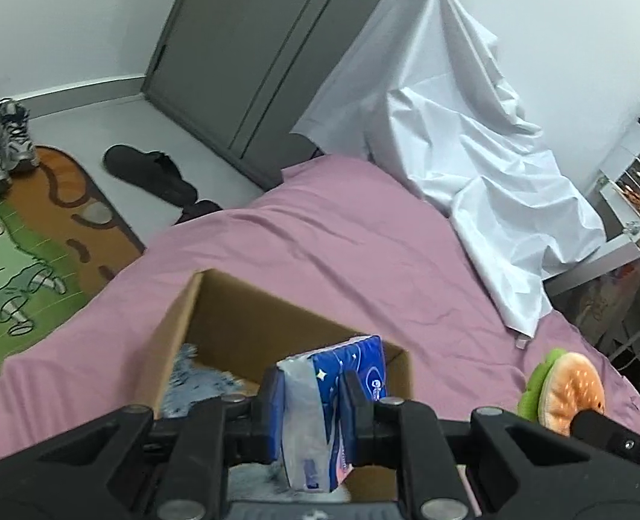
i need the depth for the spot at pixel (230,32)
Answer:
1.332m.
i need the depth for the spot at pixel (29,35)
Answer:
0.933m.
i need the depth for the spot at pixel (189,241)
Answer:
0.446m.
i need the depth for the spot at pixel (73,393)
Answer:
0.256m.
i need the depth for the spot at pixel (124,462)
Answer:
0.072m.
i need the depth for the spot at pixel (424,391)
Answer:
0.432m.
